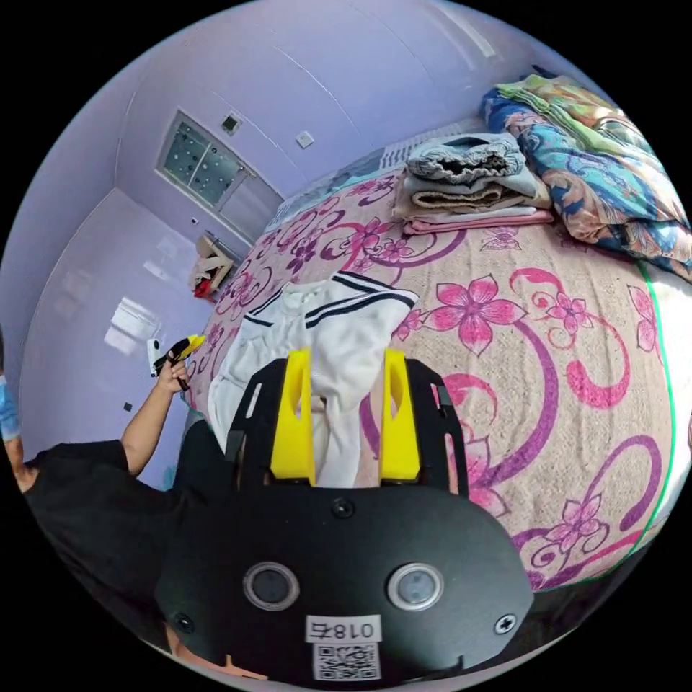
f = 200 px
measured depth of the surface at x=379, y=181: 55.4 cm
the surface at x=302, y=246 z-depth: 59.6 cm
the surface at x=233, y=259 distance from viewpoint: 195.6 cm
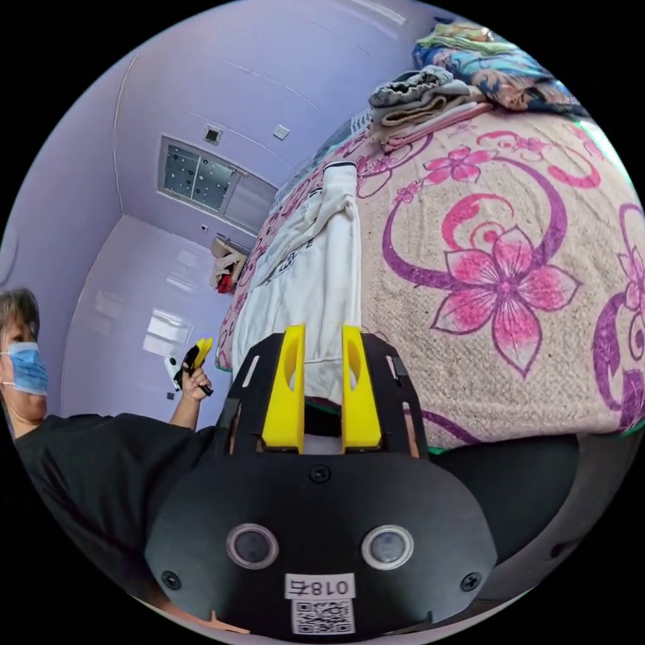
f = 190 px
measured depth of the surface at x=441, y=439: 12.4 cm
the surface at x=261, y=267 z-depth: 66.0 cm
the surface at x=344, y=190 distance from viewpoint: 30.7 cm
